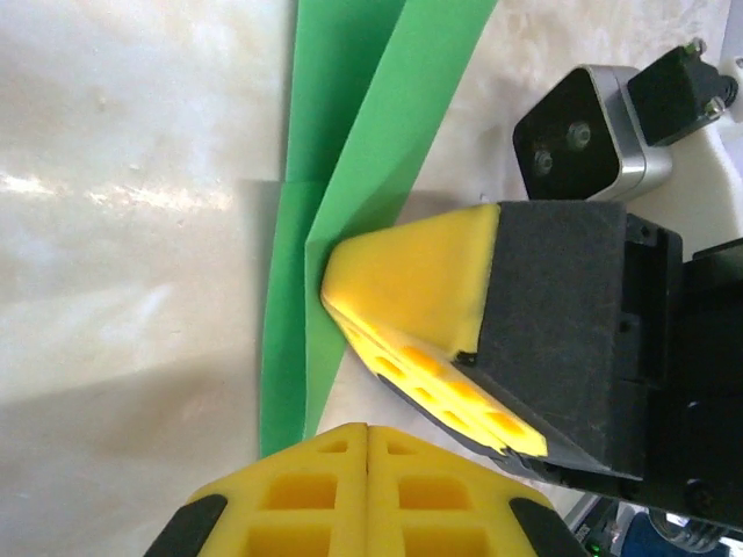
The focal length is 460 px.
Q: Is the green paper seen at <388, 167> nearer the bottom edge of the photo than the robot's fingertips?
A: No.
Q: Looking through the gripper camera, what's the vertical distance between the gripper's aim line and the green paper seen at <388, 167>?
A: Up by 4.7 centimetres.
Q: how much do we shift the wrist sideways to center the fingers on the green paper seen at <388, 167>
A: Right by 0.5 centimetres.
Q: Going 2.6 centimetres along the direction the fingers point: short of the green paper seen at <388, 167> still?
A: Yes.
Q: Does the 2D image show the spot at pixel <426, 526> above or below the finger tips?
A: Below.
